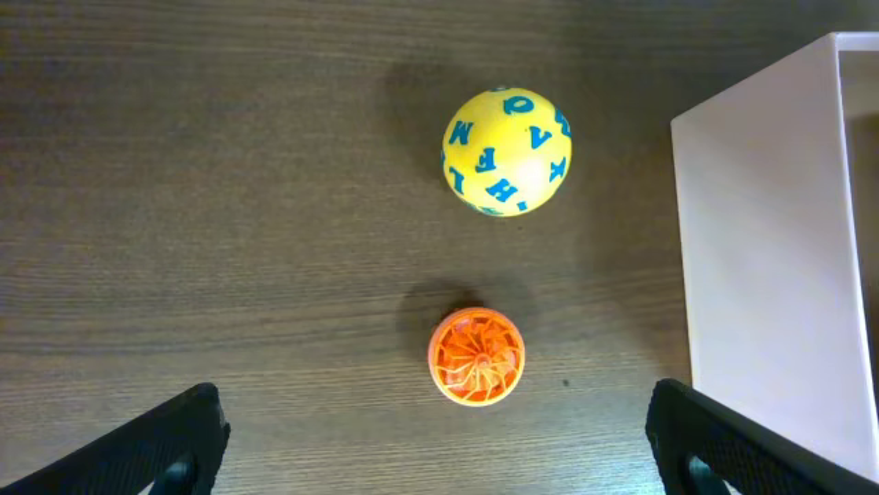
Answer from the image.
Looking at the picture, are the fingertips to the right or to the left of the yellow letter ball at x=507, y=151? -> left
Along the horizontal axis, is the orange disc at x=478, y=356 left of the end effector? (yes/no) -> no
Image-space vertical direction of the orange disc at x=478, y=356 relative to the yellow letter ball at x=507, y=151: up or down? -> down
